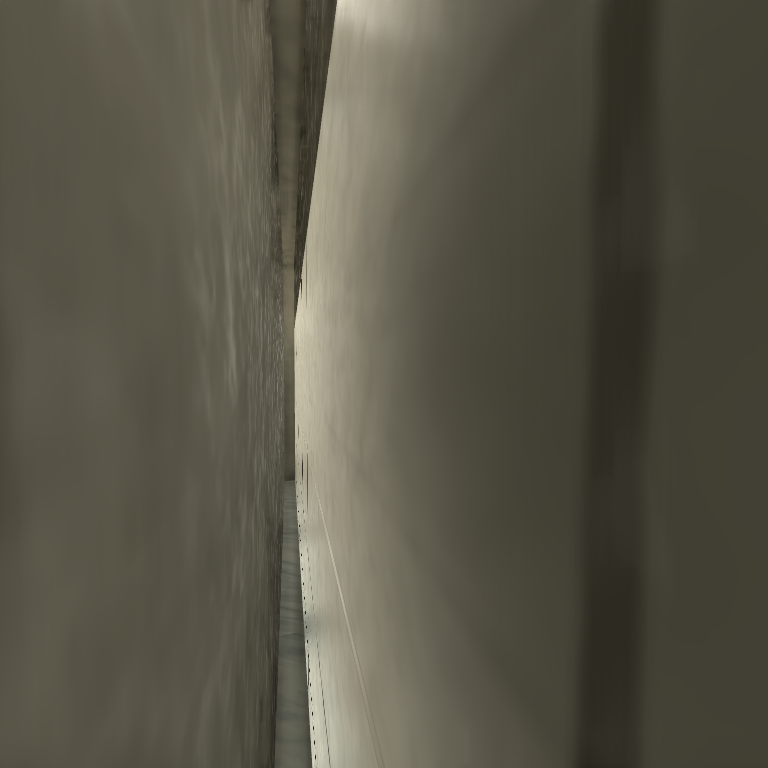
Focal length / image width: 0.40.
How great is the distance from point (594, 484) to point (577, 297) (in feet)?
0.143

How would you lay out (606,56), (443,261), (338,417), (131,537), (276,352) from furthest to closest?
1. (276,352)
2. (338,417)
3. (443,261)
4. (131,537)
5. (606,56)

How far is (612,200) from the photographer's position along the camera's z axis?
0.233 ft

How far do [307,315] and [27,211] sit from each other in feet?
3.855

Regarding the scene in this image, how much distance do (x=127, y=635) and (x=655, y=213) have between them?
0.190 m

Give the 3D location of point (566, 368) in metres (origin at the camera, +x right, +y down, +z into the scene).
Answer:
(0.045, -0.004, 0.083)

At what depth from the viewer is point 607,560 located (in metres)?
0.073

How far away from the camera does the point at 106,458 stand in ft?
0.337

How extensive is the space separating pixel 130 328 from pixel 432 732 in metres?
0.225

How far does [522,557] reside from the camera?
9.9 centimetres

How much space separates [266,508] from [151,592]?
731 millimetres

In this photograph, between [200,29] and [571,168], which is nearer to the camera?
[571,168]

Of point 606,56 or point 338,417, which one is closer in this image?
point 606,56

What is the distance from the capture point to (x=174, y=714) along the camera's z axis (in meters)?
0.161

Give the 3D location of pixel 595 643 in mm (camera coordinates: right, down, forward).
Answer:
(48, 59, 76)

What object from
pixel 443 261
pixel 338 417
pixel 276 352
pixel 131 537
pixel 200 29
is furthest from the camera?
pixel 276 352

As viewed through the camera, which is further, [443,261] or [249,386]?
[249,386]

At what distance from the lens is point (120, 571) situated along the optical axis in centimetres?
11.1

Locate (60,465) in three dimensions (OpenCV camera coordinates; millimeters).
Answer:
(-79, 20, 82)

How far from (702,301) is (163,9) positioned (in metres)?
0.240

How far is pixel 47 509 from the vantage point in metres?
0.078

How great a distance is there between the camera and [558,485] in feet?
0.282

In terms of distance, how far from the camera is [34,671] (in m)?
0.073
